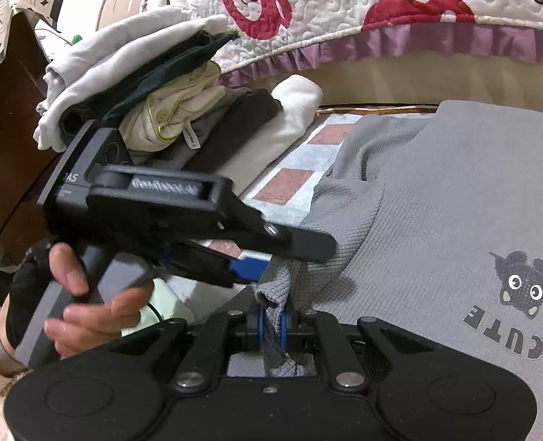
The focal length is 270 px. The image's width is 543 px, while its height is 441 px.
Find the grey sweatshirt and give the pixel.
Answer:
(455, 213)

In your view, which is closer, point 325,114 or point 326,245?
point 326,245

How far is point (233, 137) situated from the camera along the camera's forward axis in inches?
15.26

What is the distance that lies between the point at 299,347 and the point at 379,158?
0.258 metres

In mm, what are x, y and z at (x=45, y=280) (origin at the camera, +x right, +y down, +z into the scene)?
(-154, 38, 134)

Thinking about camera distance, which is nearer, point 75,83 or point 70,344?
point 70,344

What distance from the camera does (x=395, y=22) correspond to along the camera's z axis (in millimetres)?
262

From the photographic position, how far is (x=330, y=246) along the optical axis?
5.97 inches

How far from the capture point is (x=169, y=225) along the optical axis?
0.125 m

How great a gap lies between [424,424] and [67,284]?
180 mm

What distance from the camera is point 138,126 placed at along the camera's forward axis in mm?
281

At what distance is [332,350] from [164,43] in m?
0.396

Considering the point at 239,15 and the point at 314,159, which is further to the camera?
the point at 239,15

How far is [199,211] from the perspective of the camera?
0.112 meters

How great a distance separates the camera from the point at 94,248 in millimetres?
149

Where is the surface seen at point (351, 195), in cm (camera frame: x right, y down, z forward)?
(7.3, -2.4, 24.2)

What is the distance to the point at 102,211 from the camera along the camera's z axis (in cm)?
12.3

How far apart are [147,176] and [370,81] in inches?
16.91
